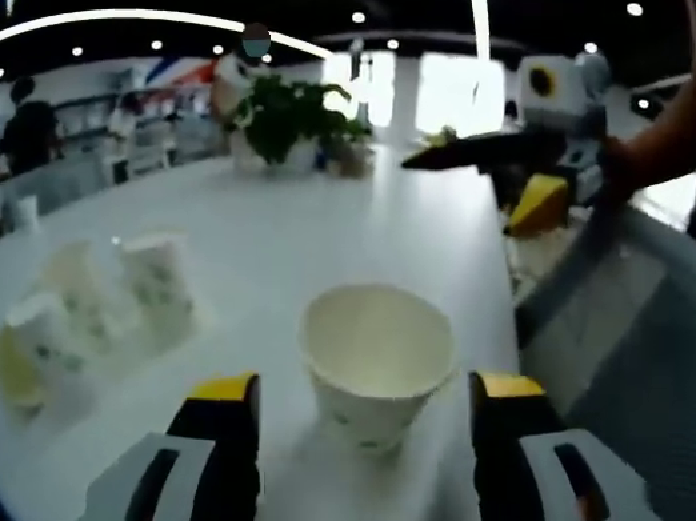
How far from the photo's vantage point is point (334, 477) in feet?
0.432

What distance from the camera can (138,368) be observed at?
178 mm

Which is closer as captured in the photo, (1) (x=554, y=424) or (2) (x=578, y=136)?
(1) (x=554, y=424)

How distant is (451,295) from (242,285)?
23.6 cm

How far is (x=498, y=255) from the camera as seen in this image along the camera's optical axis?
0.416 meters

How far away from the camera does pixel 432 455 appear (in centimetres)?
14.5

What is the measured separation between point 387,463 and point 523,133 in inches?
11.15

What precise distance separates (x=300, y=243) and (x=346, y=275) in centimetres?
10.4

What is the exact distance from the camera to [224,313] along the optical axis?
25.7 cm

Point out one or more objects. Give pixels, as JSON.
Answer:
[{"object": "white printed paper cup", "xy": [376, 363]}]

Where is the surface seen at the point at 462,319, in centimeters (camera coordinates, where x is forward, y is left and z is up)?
(27.3, -11.6, -6.0)

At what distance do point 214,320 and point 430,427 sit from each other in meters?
0.207

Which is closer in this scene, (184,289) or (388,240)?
(184,289)

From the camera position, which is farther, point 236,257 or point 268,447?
point 236,257

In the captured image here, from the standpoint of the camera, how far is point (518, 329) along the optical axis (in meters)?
0.263

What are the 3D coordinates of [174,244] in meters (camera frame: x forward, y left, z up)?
(0.208, 0.146, 0.013)

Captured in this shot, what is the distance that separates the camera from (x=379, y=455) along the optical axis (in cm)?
14.6

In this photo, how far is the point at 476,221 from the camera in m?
0.559
